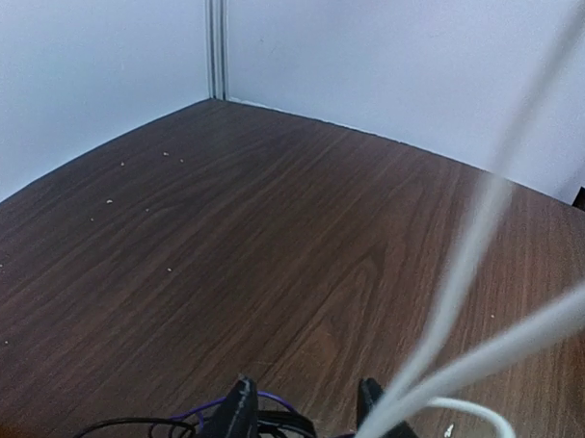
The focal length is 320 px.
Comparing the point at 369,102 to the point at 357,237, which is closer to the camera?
the point at 357,237

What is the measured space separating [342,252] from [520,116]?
358mm

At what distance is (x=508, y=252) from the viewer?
26.1 cm

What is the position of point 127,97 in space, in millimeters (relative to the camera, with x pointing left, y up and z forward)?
(277, 203, 471)

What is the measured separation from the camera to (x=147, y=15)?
43.3cm

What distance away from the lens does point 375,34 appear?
0.43 m

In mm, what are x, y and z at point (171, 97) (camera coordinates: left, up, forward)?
(228, 226, 550)

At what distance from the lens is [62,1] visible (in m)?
0.30

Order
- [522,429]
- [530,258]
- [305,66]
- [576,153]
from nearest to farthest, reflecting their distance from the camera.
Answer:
[522,429] < [530,258] < [576,153] < [305,66]

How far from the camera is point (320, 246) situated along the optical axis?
26.5 centimetres

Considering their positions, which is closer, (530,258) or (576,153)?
(530,258)

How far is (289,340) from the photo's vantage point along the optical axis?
194 millimetres

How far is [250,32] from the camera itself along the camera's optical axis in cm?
54.1

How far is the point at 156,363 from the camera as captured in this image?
0.17 metres

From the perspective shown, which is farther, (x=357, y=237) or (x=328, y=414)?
(x=357, y=237)

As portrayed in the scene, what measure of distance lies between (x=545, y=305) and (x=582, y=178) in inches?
12.01

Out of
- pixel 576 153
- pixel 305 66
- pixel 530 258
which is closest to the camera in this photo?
pixel 530 258

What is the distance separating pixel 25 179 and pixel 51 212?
13.9 centimetres

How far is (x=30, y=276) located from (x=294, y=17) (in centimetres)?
52.9

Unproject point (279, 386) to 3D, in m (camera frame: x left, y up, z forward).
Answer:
(0.008, -0.096, 0.169)

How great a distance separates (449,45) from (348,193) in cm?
28.2

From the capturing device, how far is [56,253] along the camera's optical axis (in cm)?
24.5

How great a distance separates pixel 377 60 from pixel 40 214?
50.6 centimetres
